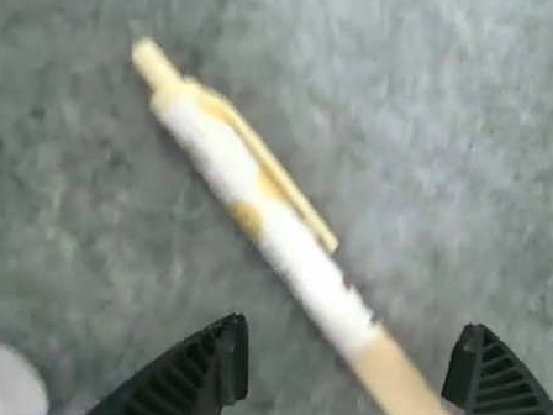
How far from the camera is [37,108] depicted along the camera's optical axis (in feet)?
0.40

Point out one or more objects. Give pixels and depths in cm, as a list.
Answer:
- yellow-and-white pen (272, 235): 11.7 cm

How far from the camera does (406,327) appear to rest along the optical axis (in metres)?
0.13

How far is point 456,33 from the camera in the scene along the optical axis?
128 mm

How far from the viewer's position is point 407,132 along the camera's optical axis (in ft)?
0.42

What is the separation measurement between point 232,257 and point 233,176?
1.9 centimetres

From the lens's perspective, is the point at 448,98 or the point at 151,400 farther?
the point at 448,98

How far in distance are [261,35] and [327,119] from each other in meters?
0.02

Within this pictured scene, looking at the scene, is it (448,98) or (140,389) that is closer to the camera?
(140,389)

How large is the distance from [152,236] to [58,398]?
0.04 meters

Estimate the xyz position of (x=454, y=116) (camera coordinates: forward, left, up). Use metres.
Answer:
(0.127, -0.041, 0.021)

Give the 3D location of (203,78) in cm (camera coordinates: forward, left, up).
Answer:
(12.4, 1.6, 2.8)

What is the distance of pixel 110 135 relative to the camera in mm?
123

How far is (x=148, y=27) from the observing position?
124 mm

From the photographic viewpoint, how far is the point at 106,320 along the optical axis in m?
0.12

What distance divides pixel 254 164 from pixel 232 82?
21mm

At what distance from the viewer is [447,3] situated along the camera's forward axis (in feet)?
0.42
